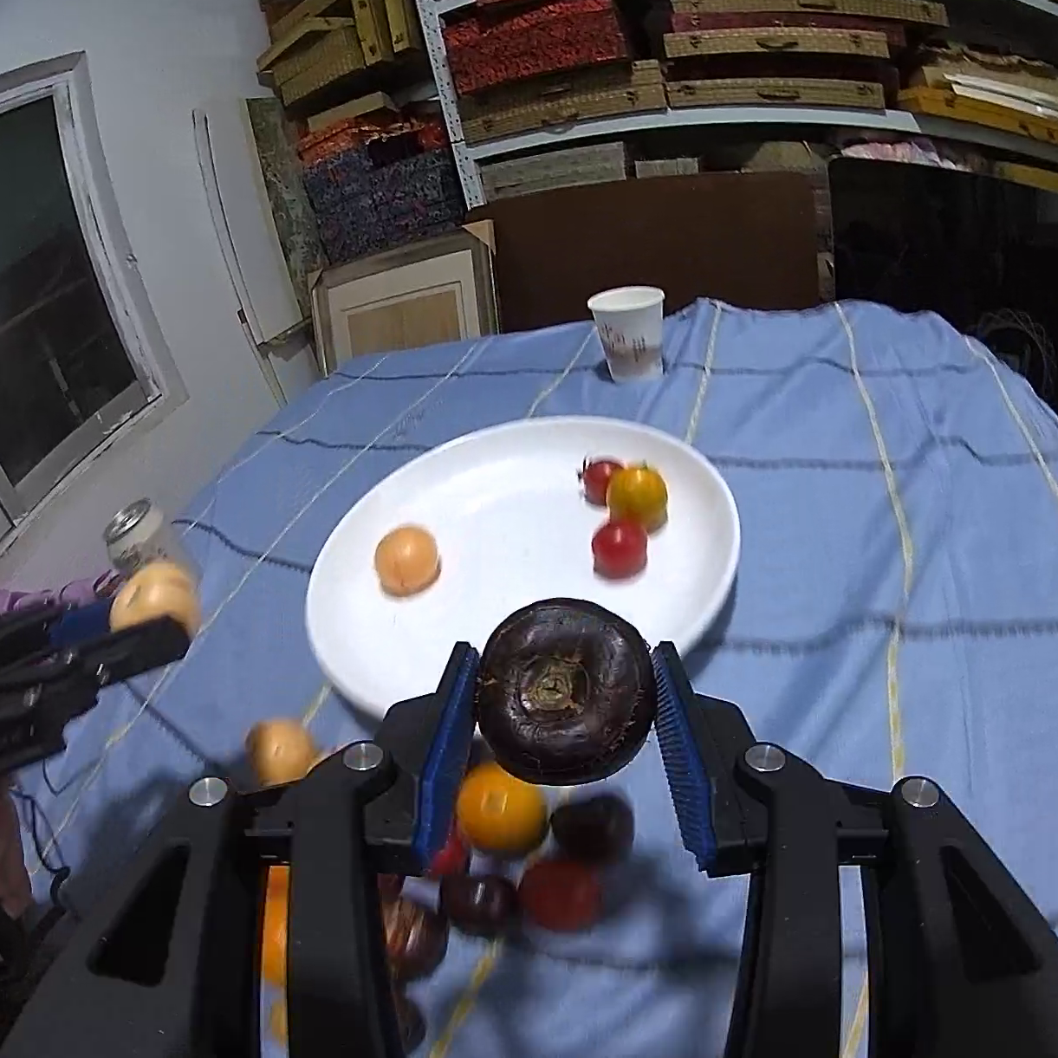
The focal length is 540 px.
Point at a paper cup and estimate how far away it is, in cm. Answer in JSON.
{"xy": [628, 316], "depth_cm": 45.9}
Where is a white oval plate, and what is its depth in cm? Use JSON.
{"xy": [503, 504], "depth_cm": 37.4}
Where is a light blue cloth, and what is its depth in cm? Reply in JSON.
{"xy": [666, 938], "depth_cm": 15.2}
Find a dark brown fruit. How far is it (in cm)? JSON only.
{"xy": [565, 688], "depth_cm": 10.8}
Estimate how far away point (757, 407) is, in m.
0.428
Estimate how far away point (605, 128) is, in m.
1.043
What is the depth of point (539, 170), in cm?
118.1
